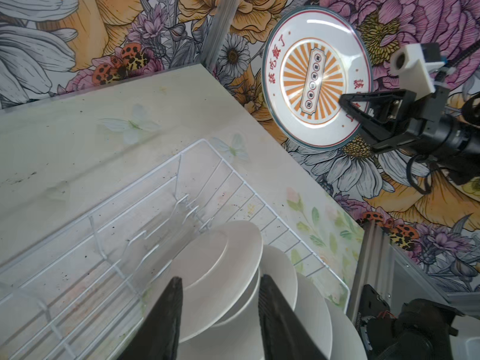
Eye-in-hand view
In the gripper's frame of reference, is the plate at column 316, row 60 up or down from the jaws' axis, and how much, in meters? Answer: up by 0.093 meters
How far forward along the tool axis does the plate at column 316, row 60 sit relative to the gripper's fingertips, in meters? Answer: 0.265 meters
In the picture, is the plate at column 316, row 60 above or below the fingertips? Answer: above
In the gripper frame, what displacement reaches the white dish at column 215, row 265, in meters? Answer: left by 0.005 meters, down by 0.102 meters, forward by 0.100 meters
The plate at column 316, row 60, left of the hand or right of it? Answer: right
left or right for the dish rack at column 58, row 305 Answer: left
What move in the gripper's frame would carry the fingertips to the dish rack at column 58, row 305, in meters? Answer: left by 0.209 meters, down by 0.173 meters, forward by 0.103 meters
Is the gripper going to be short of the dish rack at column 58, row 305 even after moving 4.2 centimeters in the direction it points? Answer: yes
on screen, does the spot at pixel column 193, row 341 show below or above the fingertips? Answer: below
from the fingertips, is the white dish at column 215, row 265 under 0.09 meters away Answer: no
